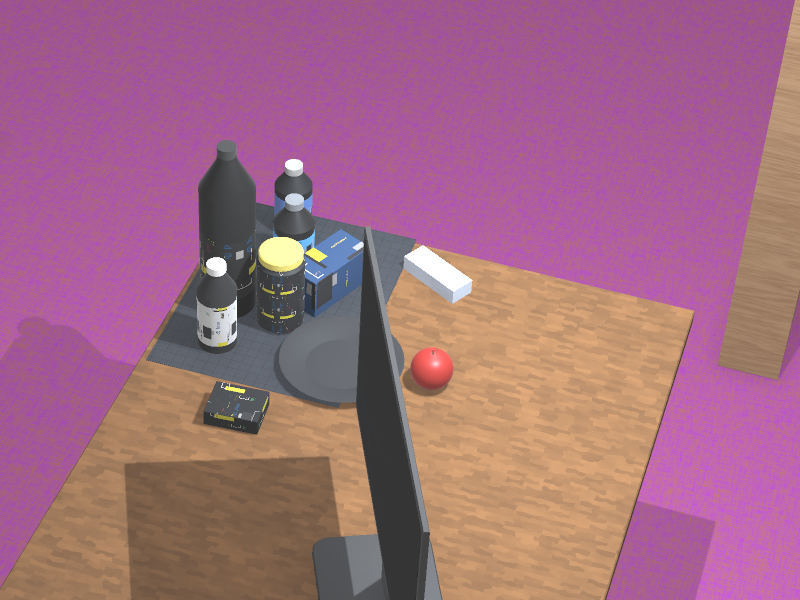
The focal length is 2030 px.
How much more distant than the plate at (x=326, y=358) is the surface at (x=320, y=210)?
About 159 cm

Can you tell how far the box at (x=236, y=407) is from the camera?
About 303 cm

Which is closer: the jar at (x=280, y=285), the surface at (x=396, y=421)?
The surface at (x=396, y=421)

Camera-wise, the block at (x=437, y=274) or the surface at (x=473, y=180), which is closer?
The block at (x=437, y=274)

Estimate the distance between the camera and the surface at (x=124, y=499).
About 292 cm

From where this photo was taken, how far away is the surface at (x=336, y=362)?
About 314 cm

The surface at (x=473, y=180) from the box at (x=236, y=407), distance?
About 192 cm

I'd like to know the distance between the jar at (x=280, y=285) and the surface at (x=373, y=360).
About 47 cm

